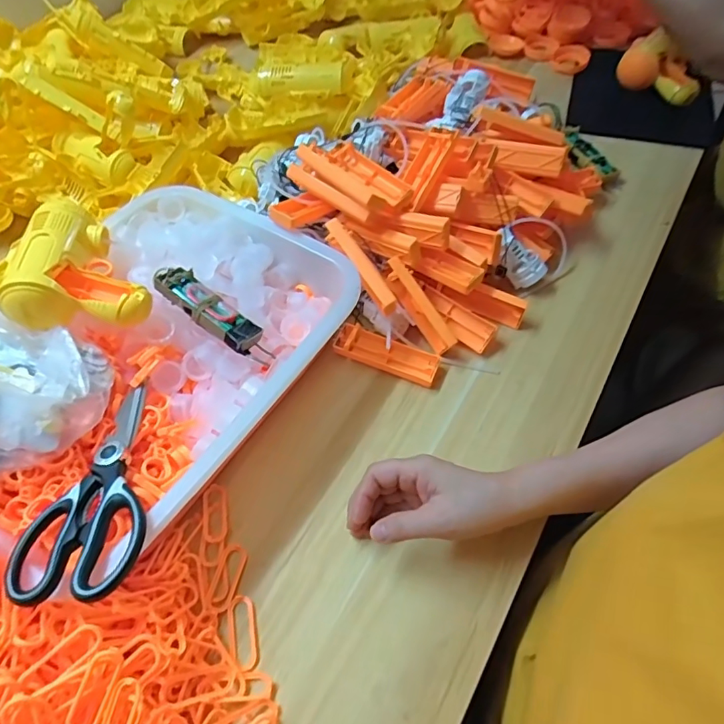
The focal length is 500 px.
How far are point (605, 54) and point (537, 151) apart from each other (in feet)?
1.263

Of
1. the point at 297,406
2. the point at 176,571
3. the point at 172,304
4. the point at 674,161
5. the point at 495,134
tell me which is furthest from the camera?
the point at 674,161

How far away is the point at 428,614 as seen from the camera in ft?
1.342

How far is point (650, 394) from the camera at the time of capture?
1026 millimetres

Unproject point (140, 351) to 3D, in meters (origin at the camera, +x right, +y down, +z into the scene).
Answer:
(-0.203, -0.010, 0.464)

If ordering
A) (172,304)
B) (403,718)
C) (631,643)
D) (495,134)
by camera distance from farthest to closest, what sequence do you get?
(495,134), (172,304), (403,718), (631,643)

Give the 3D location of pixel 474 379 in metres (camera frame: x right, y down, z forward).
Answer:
(0.117, 0.018, 0.522)

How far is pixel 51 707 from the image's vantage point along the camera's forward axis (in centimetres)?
31.7

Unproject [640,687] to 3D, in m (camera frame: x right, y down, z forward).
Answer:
(0.136, 0.159, 0.246)

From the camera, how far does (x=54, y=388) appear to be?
379 millimetres

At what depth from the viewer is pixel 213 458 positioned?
40.9 cm

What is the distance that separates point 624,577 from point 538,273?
341mm

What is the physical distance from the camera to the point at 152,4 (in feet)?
3.054

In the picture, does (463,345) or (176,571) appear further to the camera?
(463,345)

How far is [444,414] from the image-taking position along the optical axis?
50.6 centimetres

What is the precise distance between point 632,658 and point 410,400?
0.292 metres

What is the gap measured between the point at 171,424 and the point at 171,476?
51 mm

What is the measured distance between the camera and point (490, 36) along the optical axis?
870mm

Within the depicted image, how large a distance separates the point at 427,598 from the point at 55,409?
33.1 cm

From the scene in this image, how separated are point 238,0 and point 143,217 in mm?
581

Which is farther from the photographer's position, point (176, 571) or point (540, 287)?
point (540, 287)

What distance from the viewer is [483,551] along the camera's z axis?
42.5 cm

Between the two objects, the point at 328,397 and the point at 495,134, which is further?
the point at 495,134
